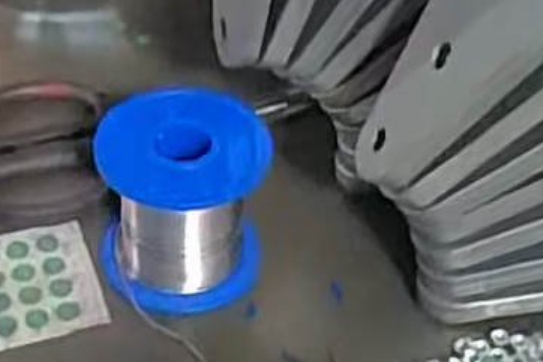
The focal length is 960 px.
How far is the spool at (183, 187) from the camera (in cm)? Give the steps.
Edge pixels: (183, 88), (183, 314)
Actual span ≈ 9.0 cm
Apparent span = 314 - 88 = 226 px
Depth = focal length · actual span / apparent span = 960 · 9.0 / 226 = 38.2 cm
